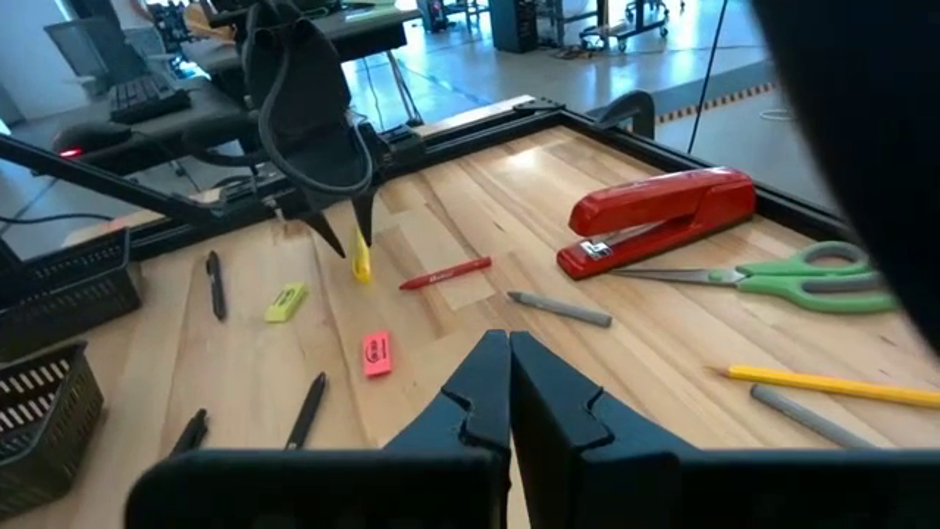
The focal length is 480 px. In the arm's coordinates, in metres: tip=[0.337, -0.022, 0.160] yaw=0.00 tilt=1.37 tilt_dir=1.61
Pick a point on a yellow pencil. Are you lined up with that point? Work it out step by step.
Yellow pencil: pixel (918, 397)
Going straight down, the gripper lands: below the image
Gap right in the image: about 0.212 m
Gap up in the image: about 0.100 m
Image right, in the arm's axes = (cos(yaw), sin(yaw)) = (cos(0.00), sin(0.00)) = (1.000, 0.000)
Image up, in the arm's axes = (-sin(yaw), cos(yaw)) = (0.000, 1.000)
Move = gap right * image right + gap up * image up = 0.212 * (1.000, 0.000) + 0.100 * (0.000, 1.000) = (0.212, 0.100) m
Target = tip + move = (0.337, -0.022) + (0.212, 0.100) = (0.549, 0.078) m
Distance to move = sqrt(0.212^2 + 0.100^2) = 0.234 m
Lined up (within 0.02 m)? 0.234 >= 0.02, so no
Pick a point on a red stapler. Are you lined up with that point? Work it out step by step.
Red stapler: pixel (641, 218)
Going straight down, the gripper lands: below the image
Gap right in the image: about 0.113 m
Gap up in the image: about 0.271 m
Image right, in the arm's axes = (cos(yaw), sin(yaw)) = (cos(0.00), sin(0.00)) = (1.000, 0.000)
Image up, in the arm's axes = (-sin(yaw), cos(yaw)) = (0.000, 1.000)
Move = gap right * image right + gap up * image up = 0.113 * (1.000, 0.000) + 0.271 * (0.000, 1.000) = (0.113, 0.271) m
Target = tip + move = (0.337, -0.022) + (0.113, 0.271) = (0.450, 0.249) m
Distance to move = sqrt(0.113^2 + 0.271^2) = 0.294 m
Lined up (within 0.02 m)? 0.294 >= 0.02, so no
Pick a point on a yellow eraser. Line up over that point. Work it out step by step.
Yellow eraser: pixel (282, 309)
Going straight down, the gripper lands: below the image
Gap right in the image: about -0.210 m
Gap up in the image: about 0.264 m
Image right, in the arm's axes = (cos(yaw), sin(yaw)) = (cos(0.00), sin(0.00)) = (1.000, 0.000)
Image up, in the arm's axes = (-sin(yaw), cos(yaw)) = (0.000, 1.000)
Move = gap right * image right + gap up * image up = -0.210 * (1.000, 0.000) + 0.264 * (0.000, 1.000) = (-0.210, 0.264) m
Target = tip + move = (0.337, -0.022) + (-0.210, 0.264) = (0.127, 0.242) m
Distance to move = sqrt((-0.210)^2 + 0.264^2) = 0.337 m
Already lined up (within 0.02 m)? 0.337 >= 0.02, so no
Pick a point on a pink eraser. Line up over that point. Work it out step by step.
Pink eraser: pixel (376, 351)
Going straight down, the gripper lands: below the image
Gap right in the image: about -0.110 m
Gap up in the image: about 0.192 m
Image right, in the arm's axes = (cos(yaw), sin(yaw)) = (cos(0.00), sin(0.00)) = (1.000, 0.000)
Image up, in the arm's axes = (-sin(yaw), cos(yaw)) = (0.000, 1.000)
Move = gap right * image right + gap up * image up = -0.110 * (1.000, 0.000) + 0.192 * (0.000, 1.000) = (-0.110, 0.192) m
Target = tip + move = (0.337, -0.022) + (-0.110, 0.192) = (0.227, 0.170) m
Distance to move = sqrt((-0.110)^2 + 0.192^2) = 0.221 m
Already lined up (within 0.02 m)? 0.221 >= 0.02, so no
